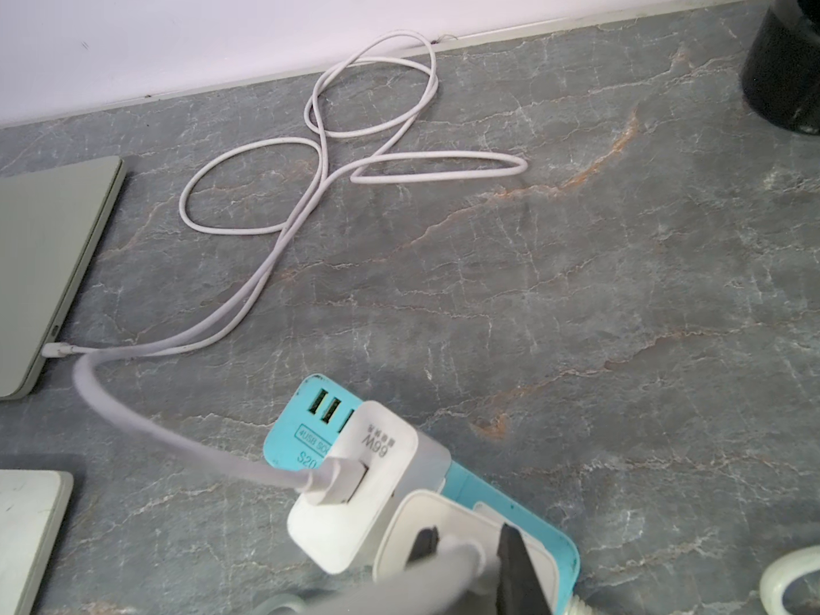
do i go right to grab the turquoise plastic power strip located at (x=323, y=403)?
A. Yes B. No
B. No
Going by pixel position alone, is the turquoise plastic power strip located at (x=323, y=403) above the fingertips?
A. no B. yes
B. yes
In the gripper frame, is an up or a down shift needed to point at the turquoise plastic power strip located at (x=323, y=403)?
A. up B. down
B. down
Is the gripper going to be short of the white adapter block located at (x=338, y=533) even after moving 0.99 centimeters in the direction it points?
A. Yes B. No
A. Yes
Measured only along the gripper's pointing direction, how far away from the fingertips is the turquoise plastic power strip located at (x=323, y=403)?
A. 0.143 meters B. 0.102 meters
B. 0.102 meters
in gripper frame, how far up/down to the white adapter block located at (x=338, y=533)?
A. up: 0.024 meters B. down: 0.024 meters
B. down: 0.024 meters
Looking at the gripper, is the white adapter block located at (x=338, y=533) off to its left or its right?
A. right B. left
B. left
